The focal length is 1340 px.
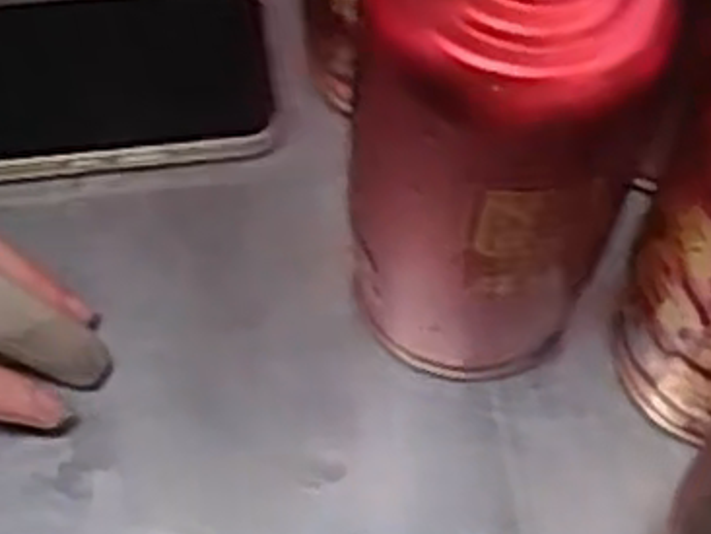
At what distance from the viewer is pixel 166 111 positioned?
1.635 feet

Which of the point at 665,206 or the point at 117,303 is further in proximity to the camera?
the point at 117,303

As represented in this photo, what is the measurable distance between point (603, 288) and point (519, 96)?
14.6 centimetres

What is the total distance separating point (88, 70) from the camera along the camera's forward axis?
499 millimetres

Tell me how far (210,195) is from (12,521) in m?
0.13

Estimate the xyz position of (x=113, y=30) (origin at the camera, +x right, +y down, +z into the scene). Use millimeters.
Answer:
(-90, -88, 503)

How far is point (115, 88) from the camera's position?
0.50 metres

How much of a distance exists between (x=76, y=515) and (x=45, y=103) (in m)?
0.16

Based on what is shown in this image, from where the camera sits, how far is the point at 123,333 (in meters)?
0.45

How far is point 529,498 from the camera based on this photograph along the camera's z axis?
431 millimetres

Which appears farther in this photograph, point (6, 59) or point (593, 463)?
point (6, 59)

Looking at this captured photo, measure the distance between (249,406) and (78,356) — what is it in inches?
2.26

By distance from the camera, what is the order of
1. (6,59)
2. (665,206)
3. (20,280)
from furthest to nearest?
(6,59) → (20,280) → (665,206)

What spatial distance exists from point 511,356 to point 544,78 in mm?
146

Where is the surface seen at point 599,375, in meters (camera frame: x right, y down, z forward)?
(0.083, 0.037, 0.455)

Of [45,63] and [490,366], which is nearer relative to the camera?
[490,366]

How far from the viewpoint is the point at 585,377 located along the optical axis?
455 mm

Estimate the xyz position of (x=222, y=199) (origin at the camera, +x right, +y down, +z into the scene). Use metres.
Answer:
(-0.048, -0.025, 0.487)

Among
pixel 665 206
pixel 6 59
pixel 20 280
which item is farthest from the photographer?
pixel 6 59

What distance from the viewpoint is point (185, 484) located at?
0.43m

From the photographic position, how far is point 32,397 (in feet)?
1.38

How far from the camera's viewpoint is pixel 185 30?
503mm

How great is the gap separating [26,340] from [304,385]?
0.296 feet
